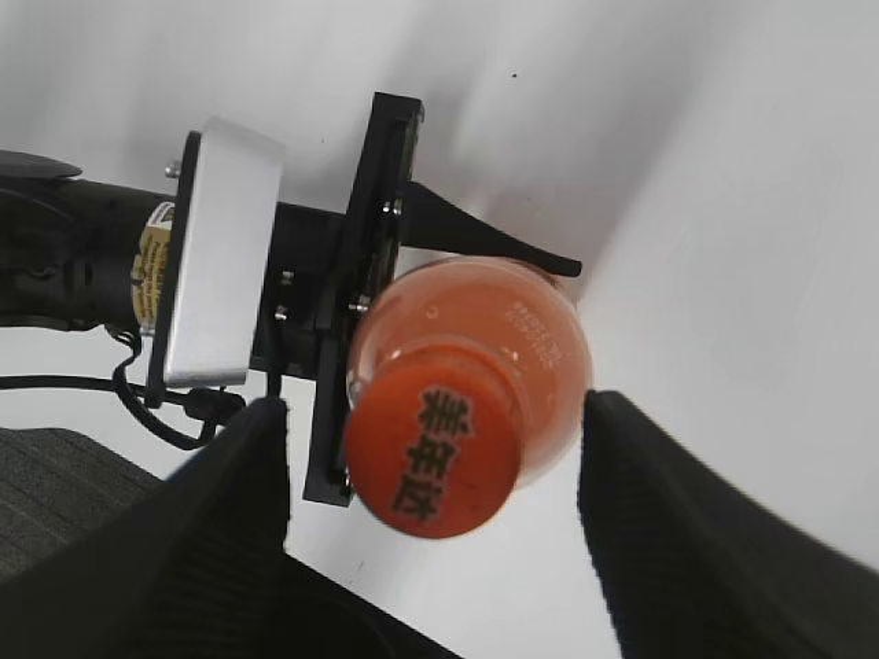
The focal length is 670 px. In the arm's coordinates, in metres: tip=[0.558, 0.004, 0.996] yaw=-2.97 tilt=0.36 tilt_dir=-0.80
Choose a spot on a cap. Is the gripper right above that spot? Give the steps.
Cap: at (434, 457)
Where the gripper would land: (436, 445)
Offset right in the picture ≈ 0.001 m
Offset up in the picture ≈ 0.003 m
Picture right, in the arm's axes = (cos(yaw), sin(yaw)) = (cos(-2.97), sin(-2.97)) = (-0.985, -0.171)
Picture up, in the arm's axes = (-sin(yaw), cos(yaw)) = (0.171, -0.985)
Move = offset right · picture right + offset up · picture up = 0.001 · (-0.985, -0.171) + 0.003 · (0.171, -0.985) = (0.000, -0.003) m
Goal = tip + move = (0.558, 0.004) + (0.000, -0.003) = (0.558, 0.001) m
Length of the move = √(0.000² + (-0.003)²) = 0.003 m
Lined up (within 0.02 m)? 0.003 < 0.02, so yes
